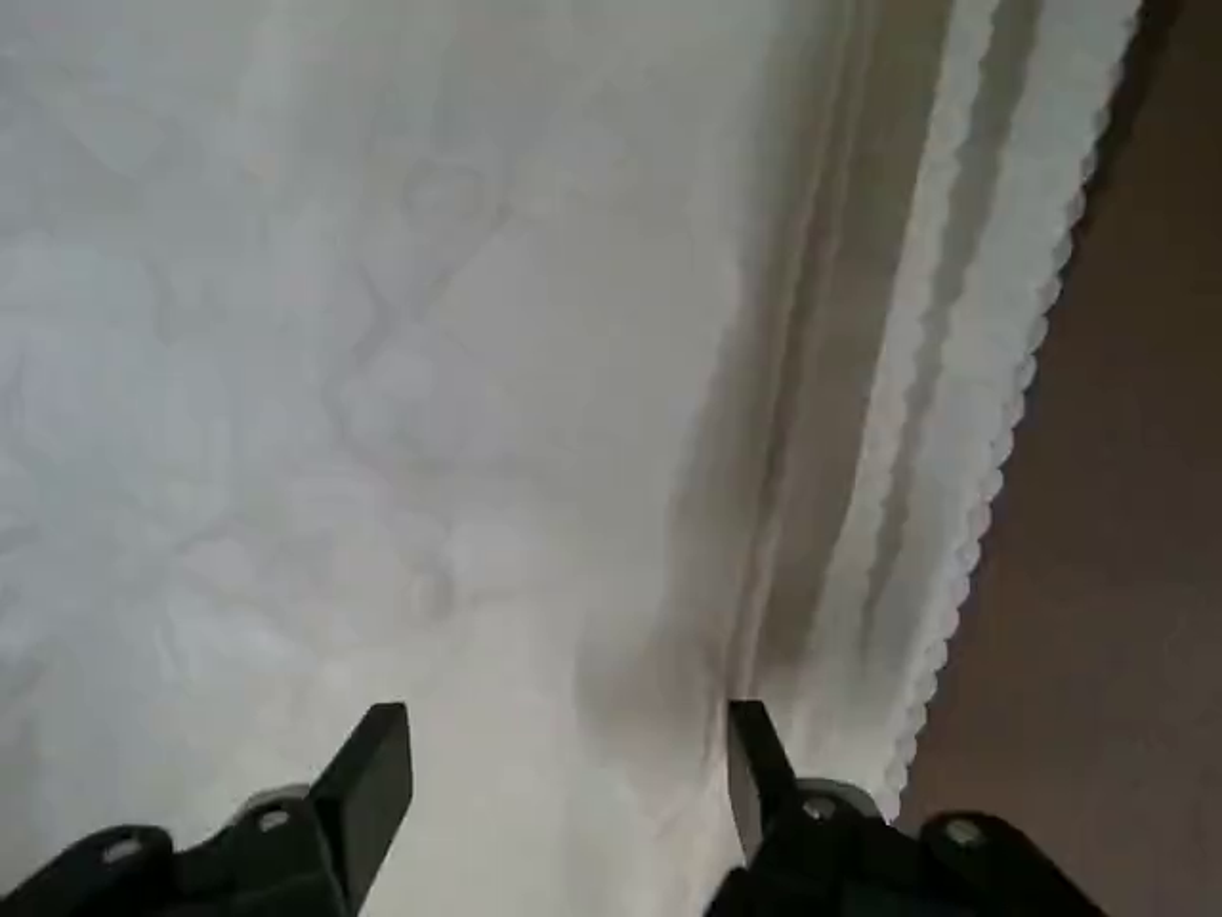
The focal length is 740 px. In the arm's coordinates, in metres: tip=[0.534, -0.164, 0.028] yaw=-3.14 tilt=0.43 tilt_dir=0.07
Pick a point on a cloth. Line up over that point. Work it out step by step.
Cloth: pixel (531, 371)
Spot straight below the gripper: (617, 678)
Offset right in the picture ≈ -0.021 m
Offset up in the picture ≈ 0.072 m
Picture right, in the arm's axes = (cos(yaw), sin(yaw)) = (cos(-3.14), sin(-3.14)) = (-1.000, -0.002)
Picture up, in the arm's axes = (-sin(yaw), cos(yaw)) = (0.002, -1.000)
Move = offset right × picture right + offset up × picture up = -0.021 × (-1.000, -0.002) + 0.072 × (0.002, -1.000) = (0.021, -0.072) m
New position = tip + move = (0.534, -0.164) + (0.021, -0.072) = (0.555, -0.236) m
Distance to move = √(0.021² + (-0.072)²) = 0.075 m
Already lined up (within 0.02 m)? 0.075 ≥ 0.02, so no
